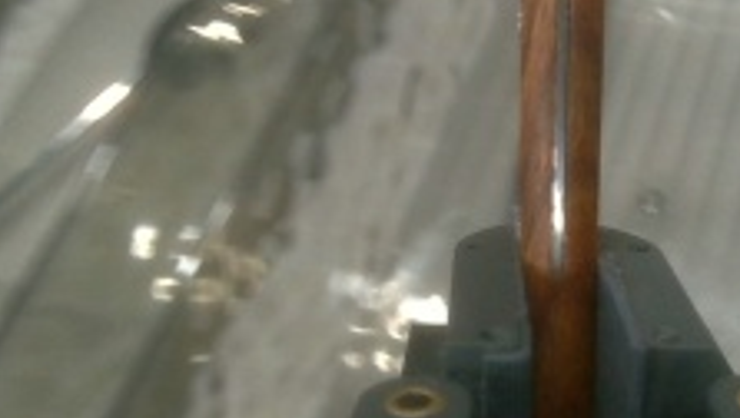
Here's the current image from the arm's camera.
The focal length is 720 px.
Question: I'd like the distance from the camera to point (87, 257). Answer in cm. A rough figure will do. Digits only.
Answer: 27

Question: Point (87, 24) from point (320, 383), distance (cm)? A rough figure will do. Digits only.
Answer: 20

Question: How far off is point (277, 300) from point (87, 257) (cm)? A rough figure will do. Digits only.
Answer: 8

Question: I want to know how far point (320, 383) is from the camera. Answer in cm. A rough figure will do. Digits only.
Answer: 22

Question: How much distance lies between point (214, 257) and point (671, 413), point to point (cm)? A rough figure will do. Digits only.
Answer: 20

